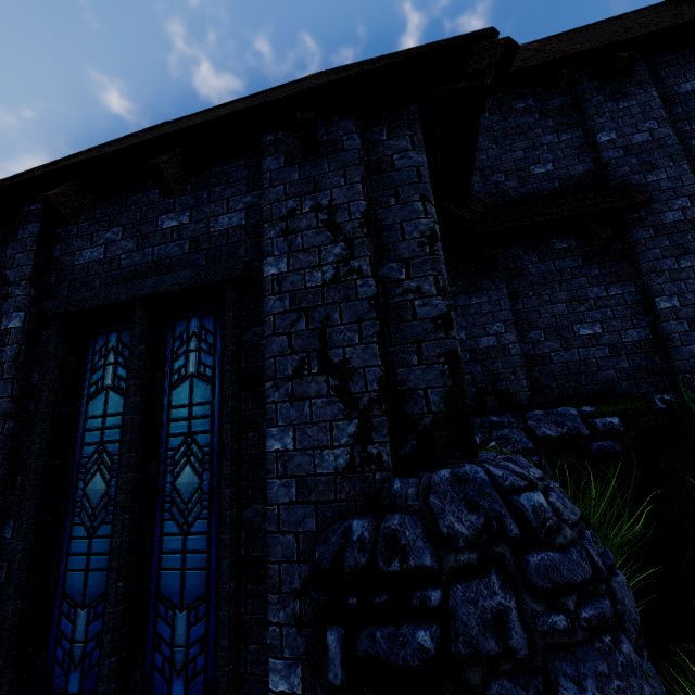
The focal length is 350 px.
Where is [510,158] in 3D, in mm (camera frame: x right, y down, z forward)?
(2961, -3434, 6297)

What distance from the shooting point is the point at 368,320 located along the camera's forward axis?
2.73 metres

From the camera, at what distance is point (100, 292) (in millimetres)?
3596

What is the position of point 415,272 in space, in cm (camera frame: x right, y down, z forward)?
(58, -64, 295)

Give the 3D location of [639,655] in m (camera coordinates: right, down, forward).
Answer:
(1.63, 1.72, 1.94)

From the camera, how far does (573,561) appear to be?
1854mm

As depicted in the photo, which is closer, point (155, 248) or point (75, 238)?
point (155, 248)

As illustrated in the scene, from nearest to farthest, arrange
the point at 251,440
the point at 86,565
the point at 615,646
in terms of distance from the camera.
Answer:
the point at 615,646 → the point at 251,440 → the point at 86,565

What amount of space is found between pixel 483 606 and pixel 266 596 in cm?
160

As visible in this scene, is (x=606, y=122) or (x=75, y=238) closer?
(x=75, y=238)

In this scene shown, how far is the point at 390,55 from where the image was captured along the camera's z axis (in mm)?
3871

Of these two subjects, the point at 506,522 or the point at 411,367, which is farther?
the point at 411,367

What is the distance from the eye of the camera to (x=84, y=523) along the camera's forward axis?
326 cm

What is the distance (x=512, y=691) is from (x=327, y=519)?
1284 mm

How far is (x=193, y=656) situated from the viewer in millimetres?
2723

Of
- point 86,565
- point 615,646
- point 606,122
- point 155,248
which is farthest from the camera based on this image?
point 606,122

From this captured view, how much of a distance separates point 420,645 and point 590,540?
45.5 inches

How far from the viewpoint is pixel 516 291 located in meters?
5.67

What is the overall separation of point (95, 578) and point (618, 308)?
283 inches

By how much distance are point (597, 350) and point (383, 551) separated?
481 cm

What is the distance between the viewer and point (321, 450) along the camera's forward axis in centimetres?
256

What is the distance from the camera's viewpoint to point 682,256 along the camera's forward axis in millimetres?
5016

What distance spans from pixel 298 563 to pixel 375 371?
143 centimetres
